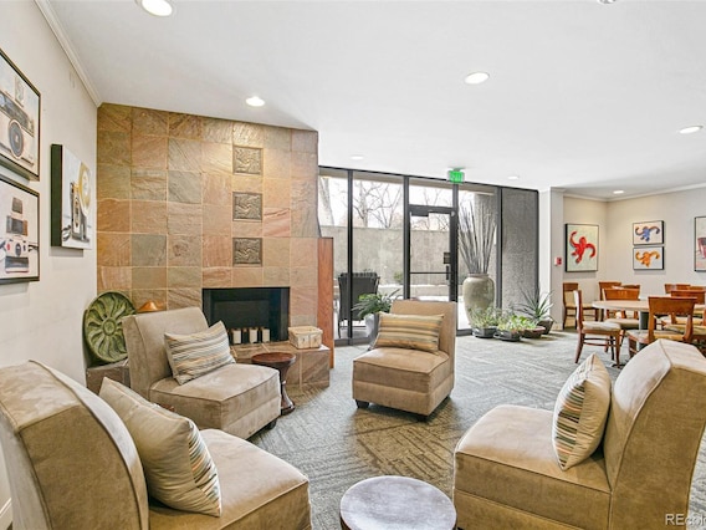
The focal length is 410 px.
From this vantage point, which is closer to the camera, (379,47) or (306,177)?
(379,47)

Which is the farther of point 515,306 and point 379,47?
point 515,306

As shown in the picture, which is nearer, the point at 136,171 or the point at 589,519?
the point at 589,519

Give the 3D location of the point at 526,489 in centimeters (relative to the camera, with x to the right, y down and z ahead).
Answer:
(69, 89, 162)

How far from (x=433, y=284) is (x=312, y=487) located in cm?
477

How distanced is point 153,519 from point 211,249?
9.77ft

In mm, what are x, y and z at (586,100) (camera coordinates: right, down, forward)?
(1958, -1385, 3432)

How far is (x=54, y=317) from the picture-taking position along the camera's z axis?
96.0 inches

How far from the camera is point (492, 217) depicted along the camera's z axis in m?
7.33

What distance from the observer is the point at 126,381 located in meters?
3.32

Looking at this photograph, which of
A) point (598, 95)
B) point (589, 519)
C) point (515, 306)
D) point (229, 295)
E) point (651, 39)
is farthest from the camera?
point (515, 306)

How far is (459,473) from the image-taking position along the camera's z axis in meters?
1.78

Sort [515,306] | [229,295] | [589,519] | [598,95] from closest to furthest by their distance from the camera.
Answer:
[589,519], [598,95], [229,295], [515,306]

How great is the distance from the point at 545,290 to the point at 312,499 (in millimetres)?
6500

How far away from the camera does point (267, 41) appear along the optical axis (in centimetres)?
257

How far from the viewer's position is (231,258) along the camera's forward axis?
159 inches

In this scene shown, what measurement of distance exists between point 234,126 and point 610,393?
3780 mm

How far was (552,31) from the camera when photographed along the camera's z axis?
2.44 meters

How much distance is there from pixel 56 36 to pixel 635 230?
884cm

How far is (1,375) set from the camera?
3.71 feet

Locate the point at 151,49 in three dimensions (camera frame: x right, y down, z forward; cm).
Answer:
(-134, -143, 267)

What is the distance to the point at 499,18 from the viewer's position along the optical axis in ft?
7.56

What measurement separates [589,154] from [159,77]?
15.9ft
